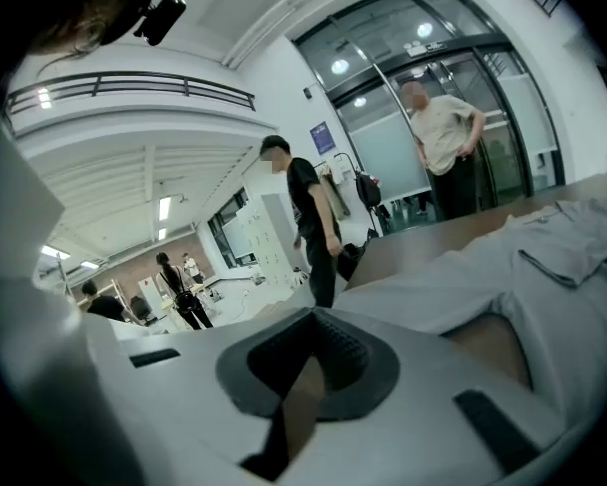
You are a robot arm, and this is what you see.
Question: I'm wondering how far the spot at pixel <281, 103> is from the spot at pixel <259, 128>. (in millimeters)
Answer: 662

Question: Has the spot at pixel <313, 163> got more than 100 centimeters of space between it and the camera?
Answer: yes

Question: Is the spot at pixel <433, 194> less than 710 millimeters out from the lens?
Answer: no

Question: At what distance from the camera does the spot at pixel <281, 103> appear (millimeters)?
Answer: 2007

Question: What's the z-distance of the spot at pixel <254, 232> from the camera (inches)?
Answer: 113.4

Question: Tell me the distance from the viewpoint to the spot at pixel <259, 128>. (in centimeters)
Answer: 199.8

